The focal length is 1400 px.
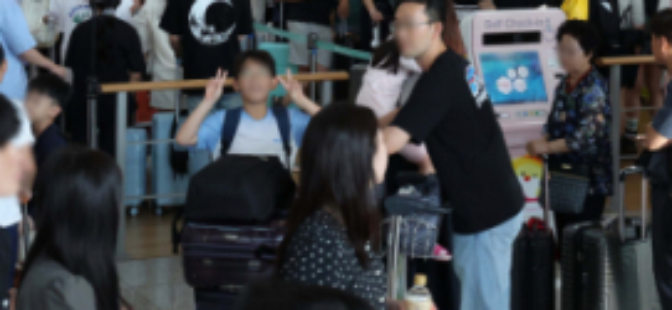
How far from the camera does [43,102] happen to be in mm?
5490

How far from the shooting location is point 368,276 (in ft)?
12.4

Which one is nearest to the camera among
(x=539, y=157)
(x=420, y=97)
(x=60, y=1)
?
(x=420, y=97)

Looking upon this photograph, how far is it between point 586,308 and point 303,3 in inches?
205

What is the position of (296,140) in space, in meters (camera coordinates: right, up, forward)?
(-0.16, 0.06, 5.53)

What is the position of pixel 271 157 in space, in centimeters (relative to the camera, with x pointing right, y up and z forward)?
(-23, -1, 496)

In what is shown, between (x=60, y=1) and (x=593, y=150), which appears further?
(x=60, y=1)

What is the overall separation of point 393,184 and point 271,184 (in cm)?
90

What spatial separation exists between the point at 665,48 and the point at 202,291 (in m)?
1.93

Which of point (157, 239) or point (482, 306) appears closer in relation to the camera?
point (482, 306)

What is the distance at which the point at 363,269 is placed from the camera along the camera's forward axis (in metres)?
3.79

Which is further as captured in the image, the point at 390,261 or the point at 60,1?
the point at 60,1

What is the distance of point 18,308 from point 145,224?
17.0ft

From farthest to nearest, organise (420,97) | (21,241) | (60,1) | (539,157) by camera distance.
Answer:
(60,1), (539,157), (21,241), (420,97)

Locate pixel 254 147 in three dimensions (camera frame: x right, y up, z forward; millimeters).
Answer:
(-314, 30, 5439)

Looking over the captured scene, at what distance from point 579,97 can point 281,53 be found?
3.40 m

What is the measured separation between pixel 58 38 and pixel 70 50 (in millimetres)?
705

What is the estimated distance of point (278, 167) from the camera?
193 inches

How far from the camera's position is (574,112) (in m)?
6.06

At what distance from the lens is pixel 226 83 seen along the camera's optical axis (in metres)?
6.49

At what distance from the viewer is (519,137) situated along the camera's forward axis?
6929 millimetres

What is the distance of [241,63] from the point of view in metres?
5.48

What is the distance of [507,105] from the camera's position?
7.06 metres
